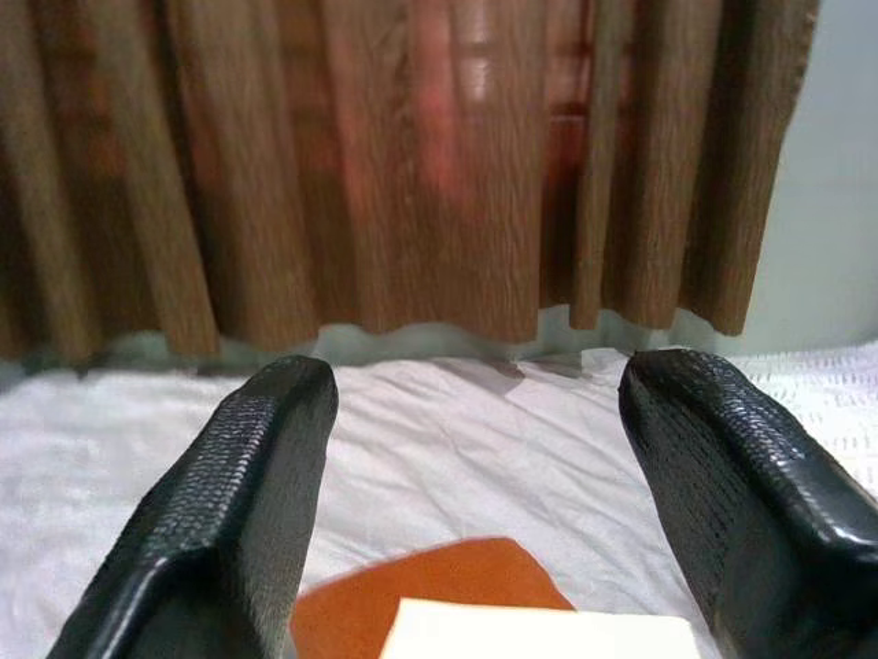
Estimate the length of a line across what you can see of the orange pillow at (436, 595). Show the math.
Actual size: about 22.3 cm
Edges: (293, 632), (543, 568)
Size in the image = sqrt((543 - 293)^2 + (632 - 568)^2) = 258 px
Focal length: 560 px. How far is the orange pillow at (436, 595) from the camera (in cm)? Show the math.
Depth = focal length * actual size / size in the image = 560 * 22.3 / 258 = 48.4 cm
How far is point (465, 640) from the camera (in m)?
0.370
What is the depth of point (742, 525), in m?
0.065
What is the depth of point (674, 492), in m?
0.082
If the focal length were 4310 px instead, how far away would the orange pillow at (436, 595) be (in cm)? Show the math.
Depth = focal length * actual size / size in the image = 4310 * 22.3 / 258 = 372.5 cm
